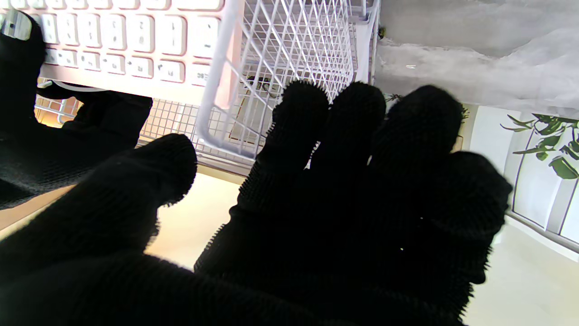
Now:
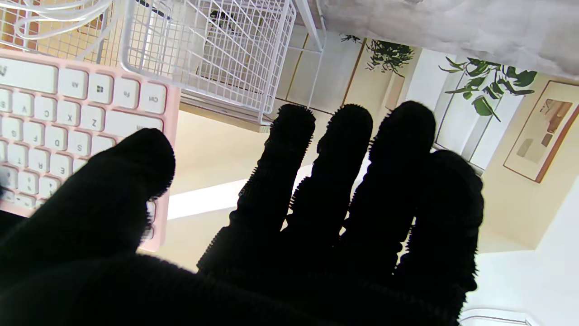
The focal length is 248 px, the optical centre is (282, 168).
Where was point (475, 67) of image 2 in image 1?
[545, 125]
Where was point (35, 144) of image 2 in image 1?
hidden
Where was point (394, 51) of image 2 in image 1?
hidden
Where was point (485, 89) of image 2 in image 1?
[562, 149]
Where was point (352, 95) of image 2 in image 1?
hidden
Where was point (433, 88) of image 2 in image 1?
[497, 148]
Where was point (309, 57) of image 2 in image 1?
hidden
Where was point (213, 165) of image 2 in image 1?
hidden
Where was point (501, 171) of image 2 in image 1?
out of view
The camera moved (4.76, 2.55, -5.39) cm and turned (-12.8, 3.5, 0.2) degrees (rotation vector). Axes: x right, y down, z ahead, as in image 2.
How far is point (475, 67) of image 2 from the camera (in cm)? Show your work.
Match in image 1: (545, 125)
Lens distortion: too large to triangulate
Depth by eye ≈ 43.8 cm
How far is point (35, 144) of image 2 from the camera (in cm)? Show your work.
Match in image 1: hidden, so can't triangulate
Depth by eye ≈ 18.2 cm
